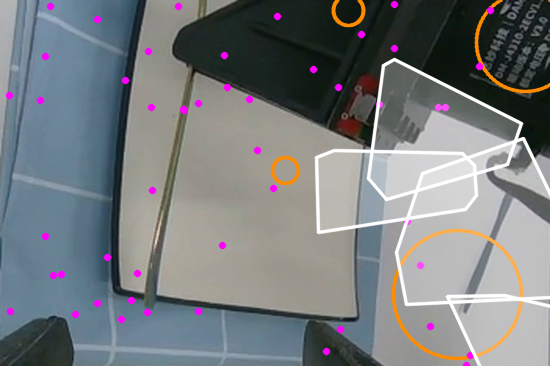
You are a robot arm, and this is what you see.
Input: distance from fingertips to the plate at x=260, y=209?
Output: ~25.2 cm
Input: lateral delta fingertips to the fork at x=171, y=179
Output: Left 1.6 cm
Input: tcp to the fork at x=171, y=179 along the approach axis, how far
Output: ~17.4 cm
